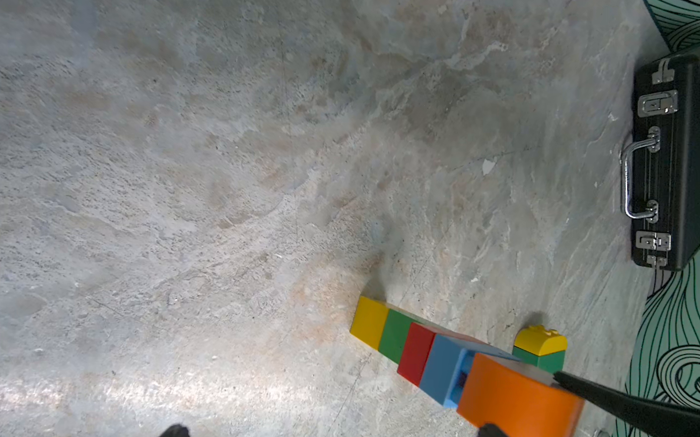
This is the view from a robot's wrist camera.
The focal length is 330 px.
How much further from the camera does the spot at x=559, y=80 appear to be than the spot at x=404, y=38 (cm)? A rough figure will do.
13 centimeters
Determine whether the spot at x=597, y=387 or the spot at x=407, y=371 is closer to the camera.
the spot at x=597, y=387
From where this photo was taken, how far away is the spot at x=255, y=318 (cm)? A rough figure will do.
23 centimeters
